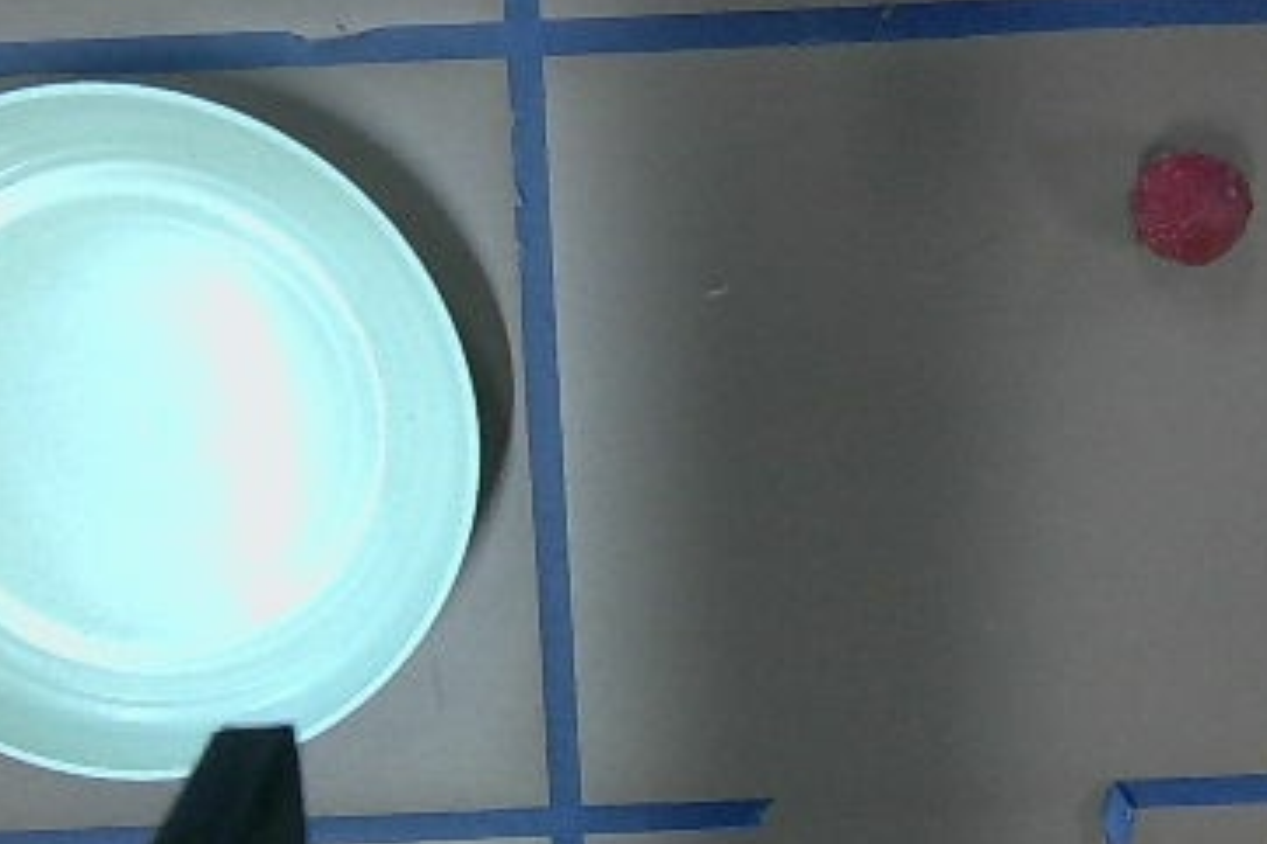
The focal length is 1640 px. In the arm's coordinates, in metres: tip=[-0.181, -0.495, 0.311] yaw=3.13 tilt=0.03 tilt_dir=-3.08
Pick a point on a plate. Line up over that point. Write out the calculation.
Plate: pixel (120, 422)
Spot straight below the gripper: (704, 282)
Gap right in the image ≈ -0.168 m
Gap up in the image ≈ -0.036 m
Image right, in the arm's axes = (cos(yaw), sin(yaw)) = (cos(3.13), sin(3.13)) = (-1.000, 0.012)
Image up, in the arm's axes = (-sin(yaw), cos(yaw)) = (-0.012, -1.000)
Move = gap right × image right + gap up × image up = -0.168 × (-1.000, 0.012) + (-0.036) × (-0.012, -1.000) = (0.168, 0.034) m
New position = tip + move = (-0.181, -0.495) + (0.168, 0.034) = (-0.013, -0.461) m
Distance to move = √(0.168² + 0.034²) = 0.171 m
Lined up to begin with (within 0.02 m)? 0.171 ≥ 0.02, so no
